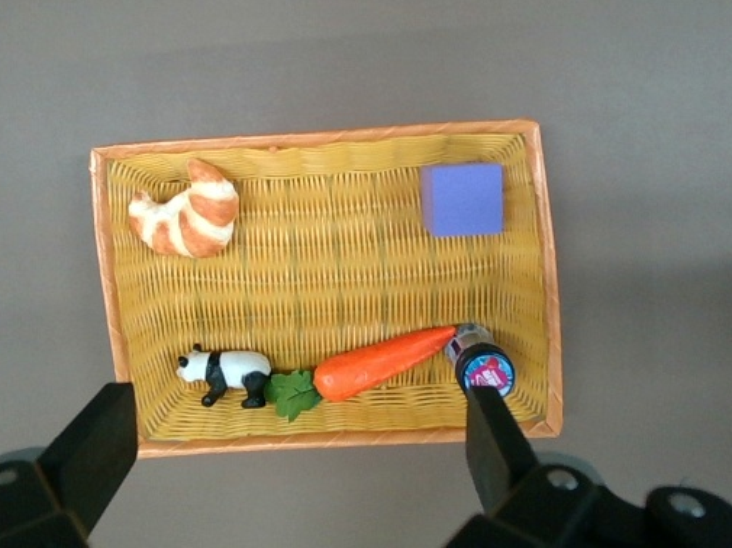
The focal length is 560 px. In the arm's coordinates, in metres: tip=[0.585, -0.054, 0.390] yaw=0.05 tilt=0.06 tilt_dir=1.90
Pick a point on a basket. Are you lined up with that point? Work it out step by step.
Basket: pixel (329, 268)
Where the gripper would land: (334, 257)
Gap right in the picture ≈ -0.004 m
Gap up in the picture ≈ -0.011 m
Picture right, in the arm's axes = (cos(yaw), sin(yaw)) = (cos(0.05), sin(0.05)) = (0.999, 0.050)
Picture up, in the arm's axes = (-sin(yaw), cos(yaw)) = (-0.050, 0.999)
Move = gap right × picture right + gap up × picture up = -0.004 × (0.999, 0.050) + (-0.011) × (-0.050, 0.999) = (-0.003, -0.011) m
New position = tip + move = (0.585, -0.054) + (-0.003, -0.011) = (0.582, -0.065) m
Distance to move = √((-0.003)² + (-0.011)²) = 0.011 m
Lined up (within 0.02 m)? 0.011 < 0.02, so yes
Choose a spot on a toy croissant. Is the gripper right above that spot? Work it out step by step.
Toy croissant: pixel (192, 225)
Where the gripper would land: (334, 257)
Gap right in the picture ≈ -0.125 m
Gap up in the picture ≈ 0.038 m
Picture right, in the arm's axes = (cos(yaw), sin(yaw)) = (cos(0.05), sin(0.05)) = (0.999, 0.050)
Picture up, in the arm's axes = (-sin(yaw), cos(yaw)) = (-0.050, 0.999)
Move = gap right × picture right + gap up × picture up = -0.125 × (0.999, 0.050) + 0.038 × (-0.050, 0.999) = (-0.127, 0.032) m
New position = tip + move = (0.585, -0.054) + (-0.127, 0.032) = (0.458, -0.022) m
Distance to move = √((-0.127)² + 0.032²) = 0.131 m
Lined up (within 0.02 m)? 0.131 ≥ 0.02, so no
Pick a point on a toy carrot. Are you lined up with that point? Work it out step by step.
Toy carrot: pixel (358, 370)
Where the gripper would land: (334, 257)
Gap right in the picture ≈ 0.022 m
Gap up in the picture ≈ -0.103 m
Picture right, in the arm's axes = (cos(yaw), sin(yaw)) = (cos(0.05), sin(0.05)) = (0.999, 0.050)
Picture up, in the arm's axes = (-sin(yaw), cos(yaw)) = (-0.050, 0.999)
Move = gap right × picture right + gap up × picture up = 0.022 × (0.999, 0.050) + (-0.103) × (-0.050, 0.999) = (0.027, -0.102) m
New position = tip + move = (0.585, -0.054) + (0.027, -0.102) = (0.612, -0.156) m
Distance to move = √(0.027² + (-0.102)²) = 0.106 m
Lined up (within 0.02 m)? 0.106 ≥ 0.02, so no
